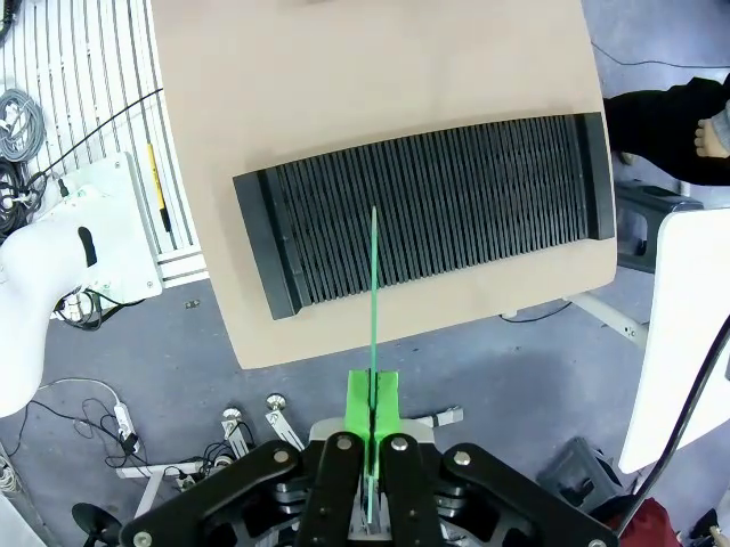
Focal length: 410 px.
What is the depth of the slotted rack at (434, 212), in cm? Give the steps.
Actual span ≈ 17.7 cm
Edge pixels: (413, 136), (446, 271)
Span in pixels = √((446 - 413)² + (271 - 136)²) = 139 px
Depth = focal length × actual span / span in pixels = 410 × 17.7 / 139 = 52.2 cm
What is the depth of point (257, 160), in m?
0.475
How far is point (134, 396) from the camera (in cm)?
150.7
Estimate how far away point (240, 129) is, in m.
0.462
